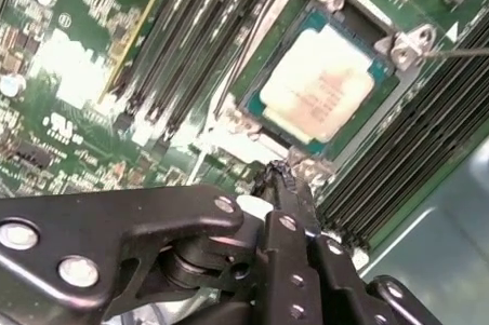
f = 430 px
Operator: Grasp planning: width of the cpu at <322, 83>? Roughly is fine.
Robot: 44 mm
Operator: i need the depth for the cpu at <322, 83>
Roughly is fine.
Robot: 200 mm
